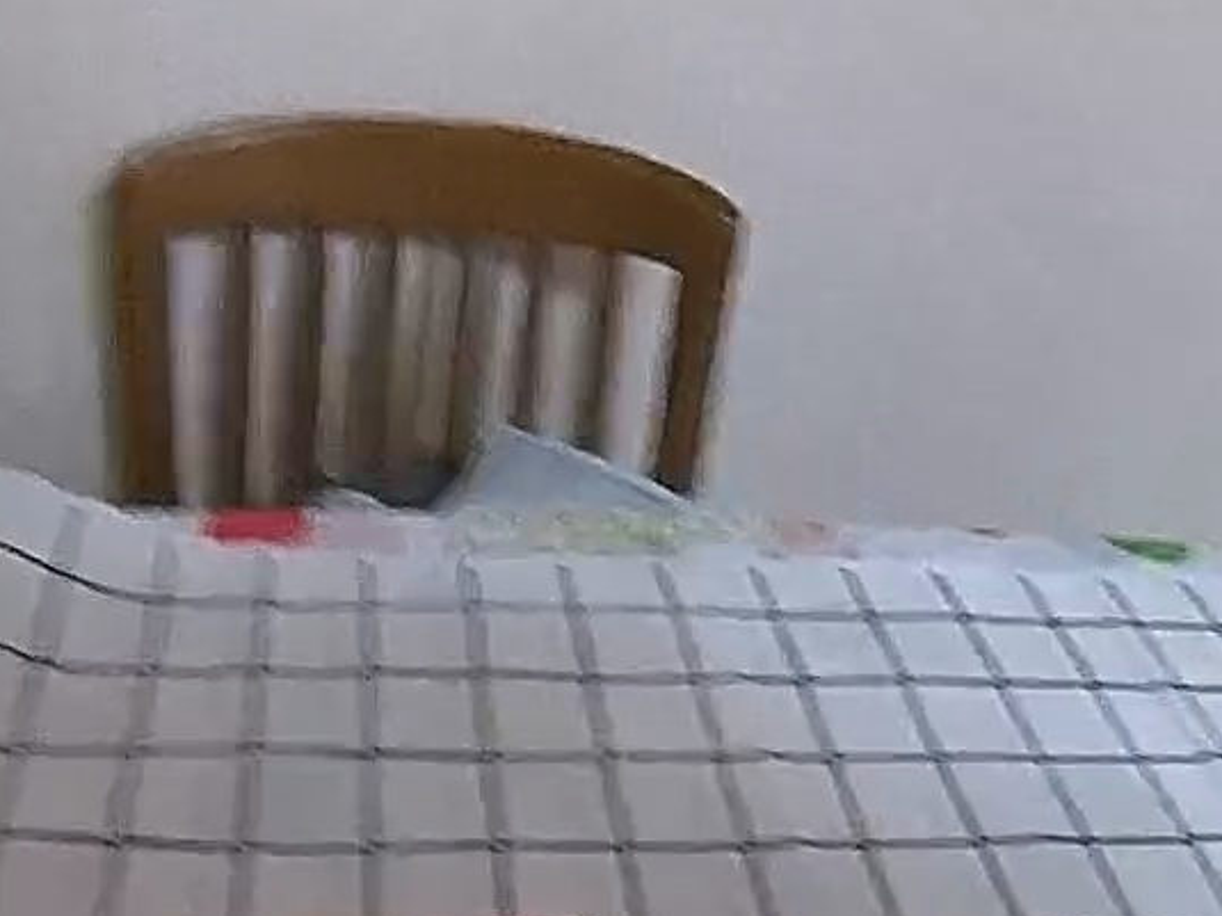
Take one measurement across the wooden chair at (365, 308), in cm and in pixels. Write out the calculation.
True size: about 45.9 cm
Edges: (101, 318), (731, 296)
Apparent size = sqrt((731 - 101)^2 + (318 - 296)^2) = 630 px
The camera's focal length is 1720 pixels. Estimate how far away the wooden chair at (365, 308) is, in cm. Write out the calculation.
Distance = focal length * true size / apparent size = 1720 * 45.9 / 630 = 125.3 cm
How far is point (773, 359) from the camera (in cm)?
139.5
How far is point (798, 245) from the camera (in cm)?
134.5
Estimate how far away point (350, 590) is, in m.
0.64
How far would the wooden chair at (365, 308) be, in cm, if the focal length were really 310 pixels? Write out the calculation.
Distance = focal length * true size / apparent size = 310 * 45.9 / 630 = 22.6 cm
